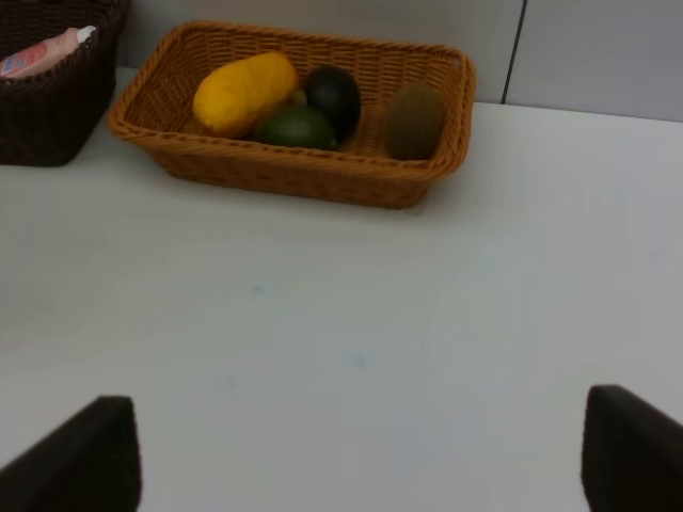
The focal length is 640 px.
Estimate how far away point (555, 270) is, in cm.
50.6
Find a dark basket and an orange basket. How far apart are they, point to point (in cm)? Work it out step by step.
Dark basket: at (53, 116), depth ≈ 54.6 cm
Orange basket: at (289, 176), depth ≈ 53.4 cm
Offset in the image plane ≈ 20.5 cm
Depth offset = 54.6 - 53.4 = 1.2 cm
Straight-line distance = sqrt(offset in the image plane^2 + depth offset^2) = sqrt(20.5^2 + 1.2^2) = 20.5 cm
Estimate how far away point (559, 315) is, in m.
0.475
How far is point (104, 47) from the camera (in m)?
0.583
